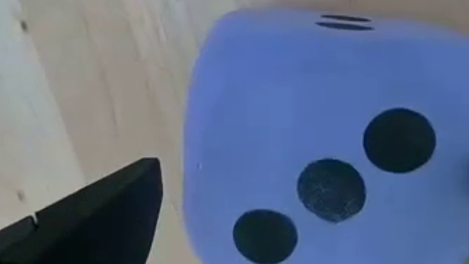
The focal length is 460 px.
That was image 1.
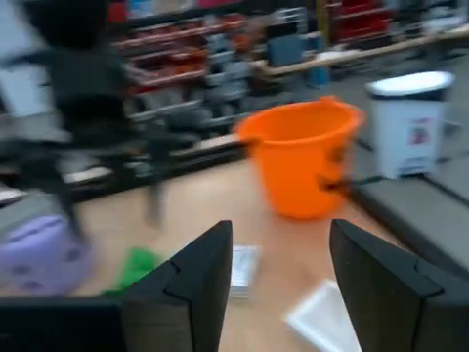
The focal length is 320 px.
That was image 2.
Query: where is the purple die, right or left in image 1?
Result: Right
